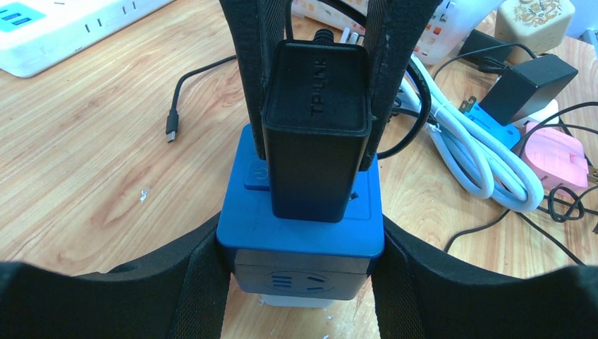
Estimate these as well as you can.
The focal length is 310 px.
* **fingers to the white power strip forward along the tool axis:** 0.156 meters.
* **the white power strip left or right of hand:** Left.
